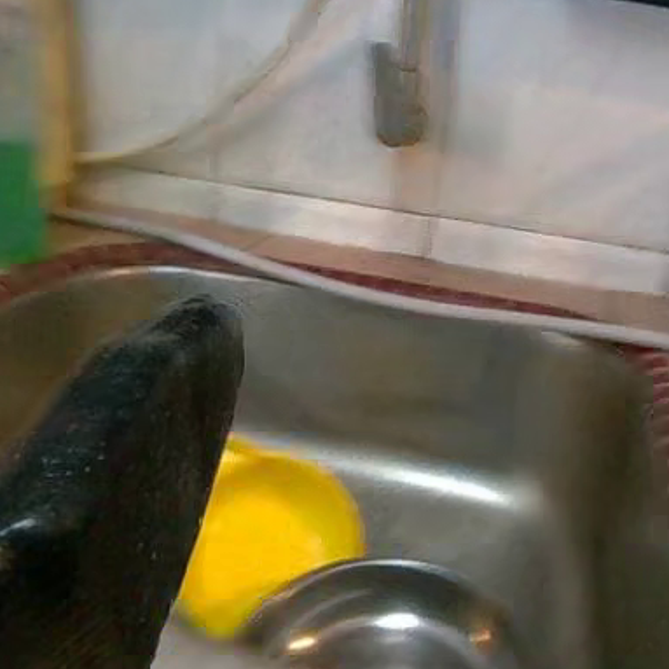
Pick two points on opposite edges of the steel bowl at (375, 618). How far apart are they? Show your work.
True size ≈ 13.7 cm
Endpoints: (283, 588), (520, 667)
Size in the image = √((520 - 283)² + (667 - 588)²) = 250 px
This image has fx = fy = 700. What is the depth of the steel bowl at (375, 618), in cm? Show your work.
Distance from the camera = focal length · true size / size in the image = 700 · 13.7 / 250 = 38.4 cm
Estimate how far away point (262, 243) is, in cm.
55.9
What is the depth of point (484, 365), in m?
0.486
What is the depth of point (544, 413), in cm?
47.5
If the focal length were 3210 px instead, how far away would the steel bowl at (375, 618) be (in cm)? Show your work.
Distance from the camera = focal length · true size / size in the image = 3210 · 13.7 / 250 = 175.9 cm
